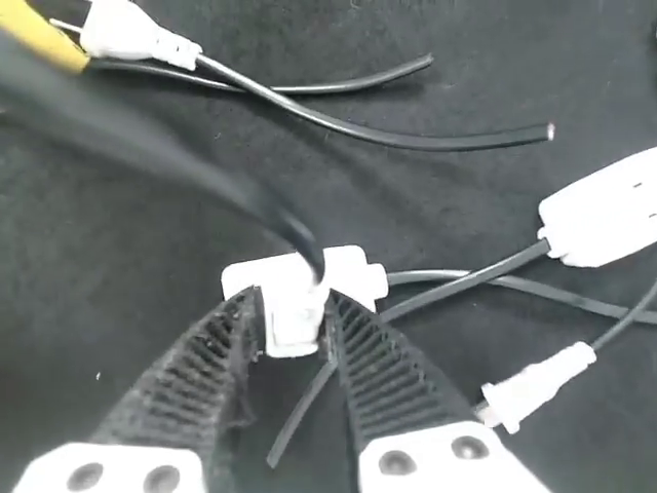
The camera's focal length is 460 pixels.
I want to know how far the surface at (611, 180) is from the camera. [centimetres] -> approximately 17.2 cm
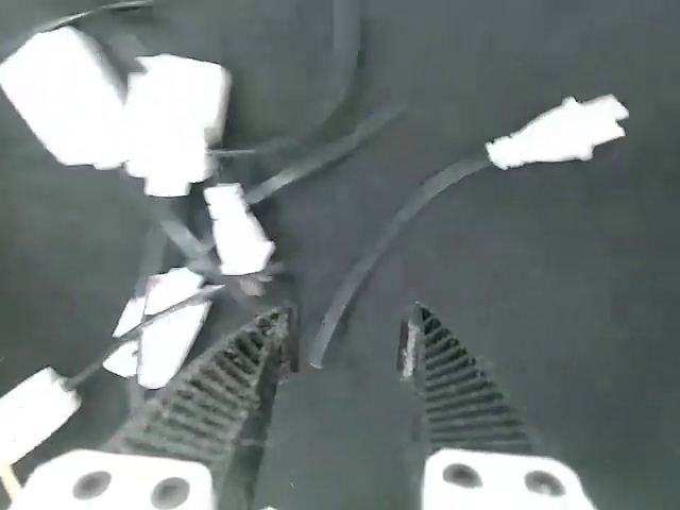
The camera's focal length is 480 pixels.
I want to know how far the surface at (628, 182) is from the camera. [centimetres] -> approximately 23.0 cm
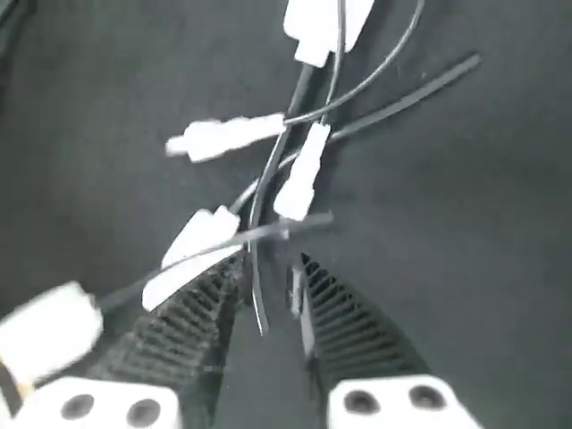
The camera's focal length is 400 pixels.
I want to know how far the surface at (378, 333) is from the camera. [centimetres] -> approximately 9.4 cm
